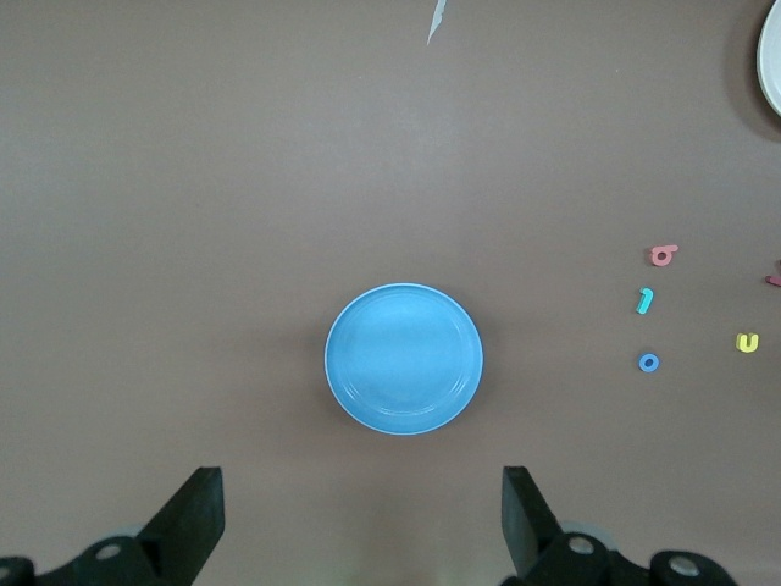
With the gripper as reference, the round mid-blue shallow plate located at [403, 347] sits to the right.
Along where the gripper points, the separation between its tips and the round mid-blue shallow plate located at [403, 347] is 0.443 meters.
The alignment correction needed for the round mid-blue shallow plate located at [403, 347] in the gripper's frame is 0.021 meters right and 0.040 meters down.
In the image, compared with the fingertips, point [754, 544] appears lower.
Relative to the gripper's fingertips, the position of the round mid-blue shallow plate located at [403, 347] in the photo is higher.
